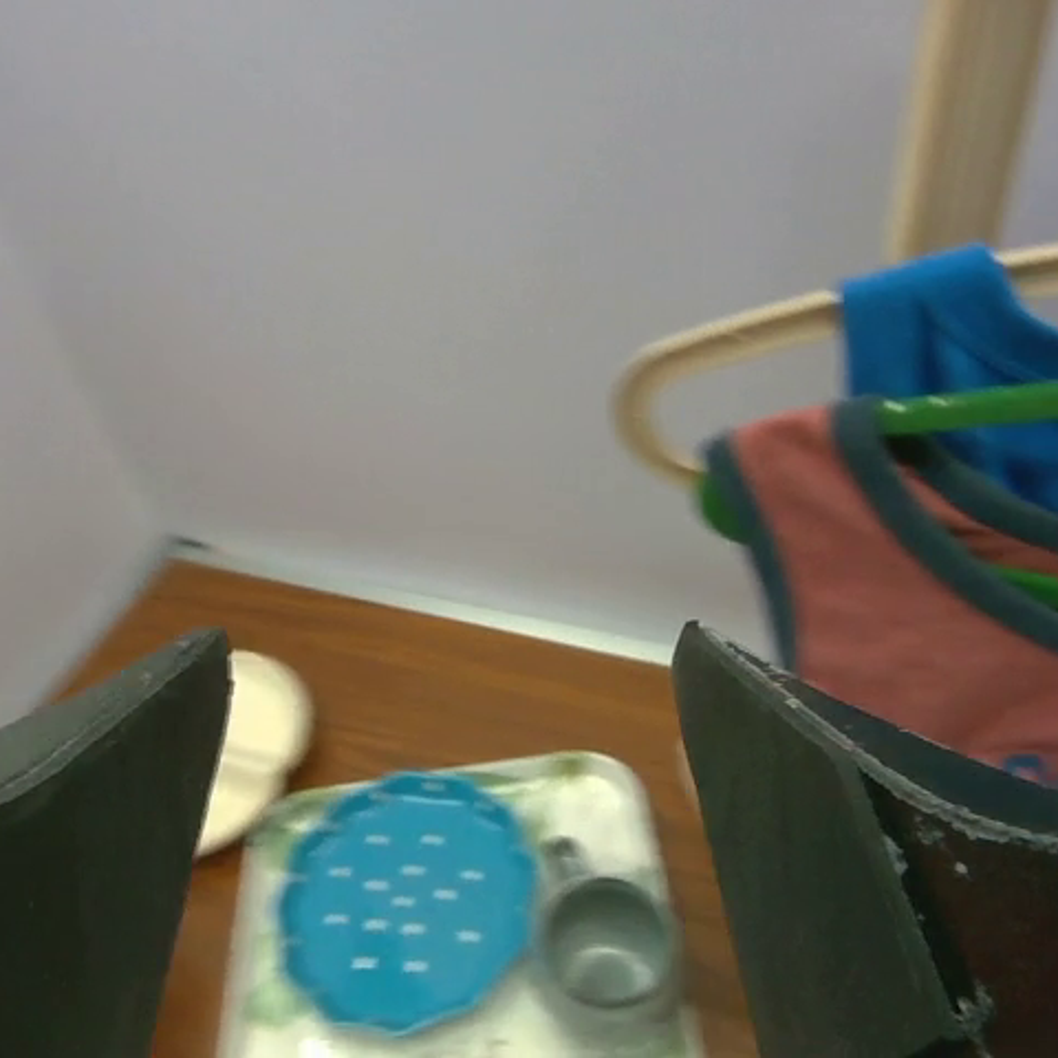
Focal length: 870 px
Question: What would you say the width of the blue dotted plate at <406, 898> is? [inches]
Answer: Maybe 7 inches.

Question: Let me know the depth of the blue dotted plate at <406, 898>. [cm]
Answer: Around 63 centimetres.

